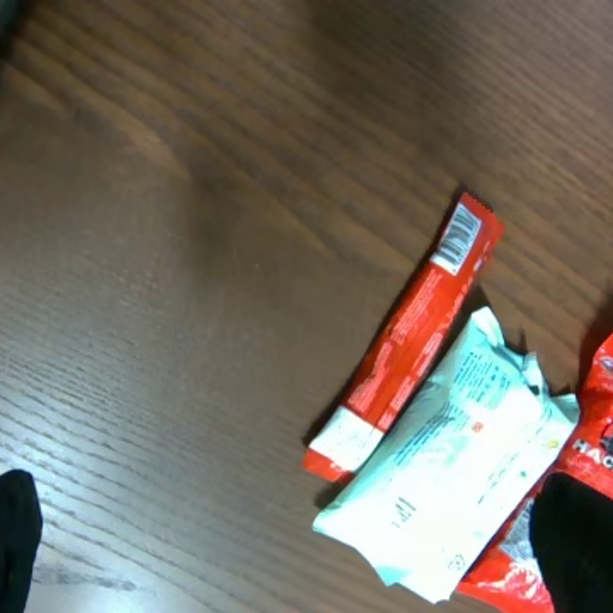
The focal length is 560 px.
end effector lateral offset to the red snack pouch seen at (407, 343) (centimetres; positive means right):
6.1
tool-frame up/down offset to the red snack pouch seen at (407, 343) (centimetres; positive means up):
-6.1
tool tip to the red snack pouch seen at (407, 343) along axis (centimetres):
16.3
